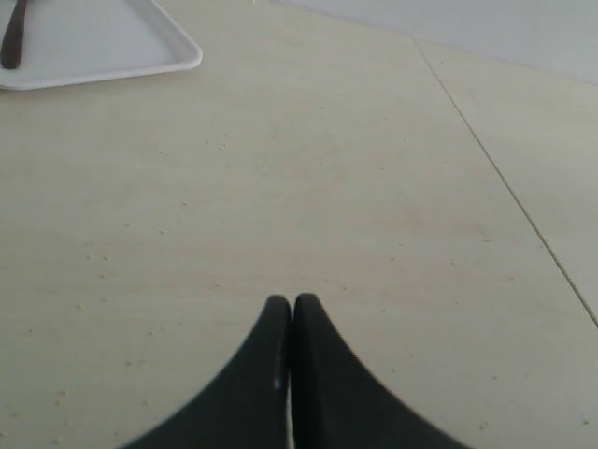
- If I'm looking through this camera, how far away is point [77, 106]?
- 37.0 cm.
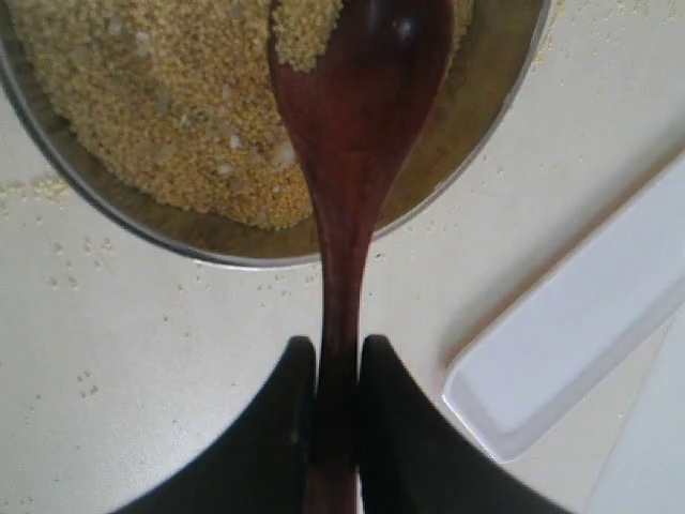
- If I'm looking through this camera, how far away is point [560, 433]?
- 52.1 cm.
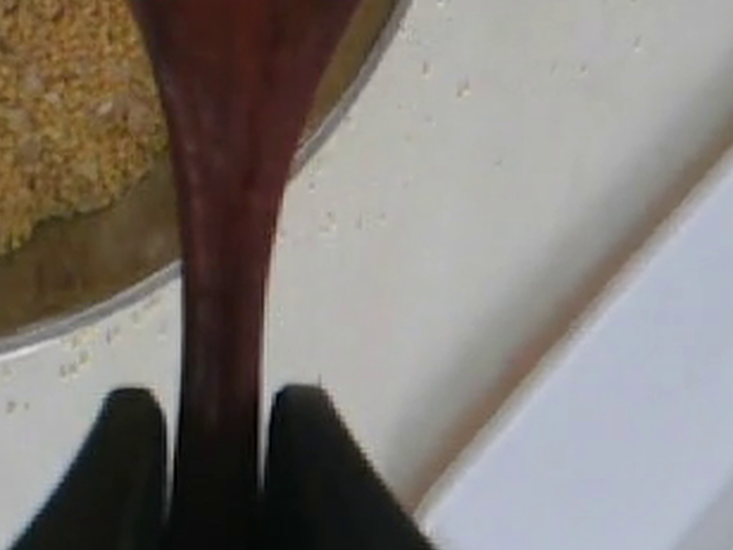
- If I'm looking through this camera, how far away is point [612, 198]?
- 35.3 cm.
